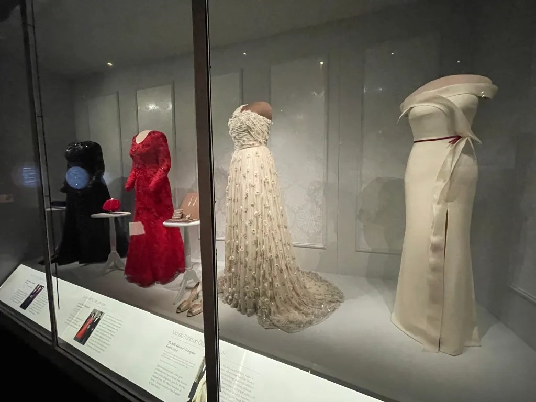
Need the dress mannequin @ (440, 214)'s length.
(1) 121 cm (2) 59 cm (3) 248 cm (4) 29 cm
1
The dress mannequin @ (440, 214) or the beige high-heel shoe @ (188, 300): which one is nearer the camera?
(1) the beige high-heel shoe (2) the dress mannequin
2
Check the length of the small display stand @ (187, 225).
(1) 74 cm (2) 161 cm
1
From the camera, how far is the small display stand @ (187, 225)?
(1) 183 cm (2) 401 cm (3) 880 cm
1
